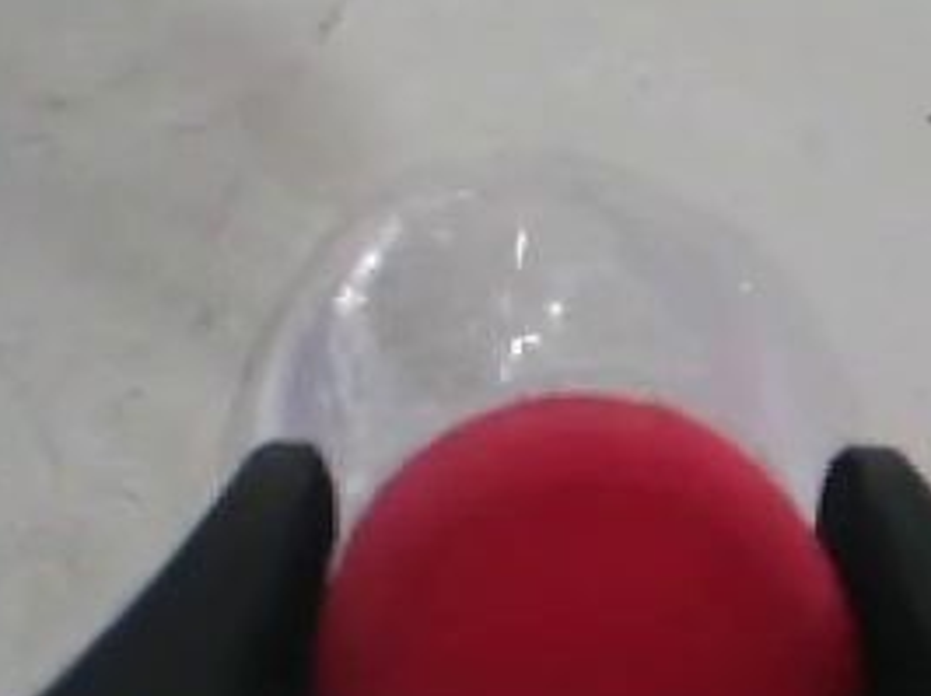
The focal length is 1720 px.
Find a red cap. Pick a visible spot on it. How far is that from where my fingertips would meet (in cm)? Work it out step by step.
Where the fingertips would meet: pixel (586, 571), depth ≈ 12.0 cm
Red cap: pixel (593, 676), depth ≈ 8.8 cm
Ahead = object depth - fingertip depth = 8.8 - 12.0 = -3.2 cm
Right of the fingertips ≈ 0.1 cm
Down from the fingertips ≈ -0.3 cm
Straight-line distance = √(ahead² + right² + down²) = √((-3.2)² + 0.1² + (-0.3)²) = 3.2 cm
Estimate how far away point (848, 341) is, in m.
0.352
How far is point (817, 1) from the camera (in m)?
0.385
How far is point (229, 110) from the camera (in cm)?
33.8
